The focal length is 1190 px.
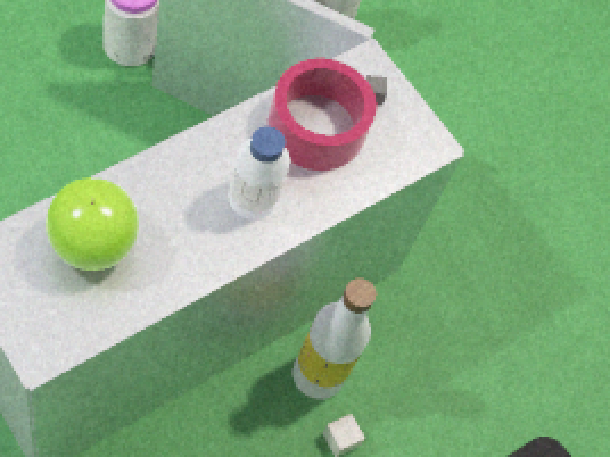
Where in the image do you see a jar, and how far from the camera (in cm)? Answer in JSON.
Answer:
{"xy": [130, 14], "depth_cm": 142.3}

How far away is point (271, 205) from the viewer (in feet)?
3.678

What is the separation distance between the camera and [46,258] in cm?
107.9

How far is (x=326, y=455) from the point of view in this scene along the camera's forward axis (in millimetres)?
1329

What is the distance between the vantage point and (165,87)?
149.7 cm

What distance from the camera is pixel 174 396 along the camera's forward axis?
4.332 feet

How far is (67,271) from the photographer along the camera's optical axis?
1.077 metres

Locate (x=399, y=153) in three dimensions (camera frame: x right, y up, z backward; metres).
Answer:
(0.093, 0.074, -1.194)

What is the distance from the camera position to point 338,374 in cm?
128.7

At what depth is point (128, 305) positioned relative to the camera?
1072 mm
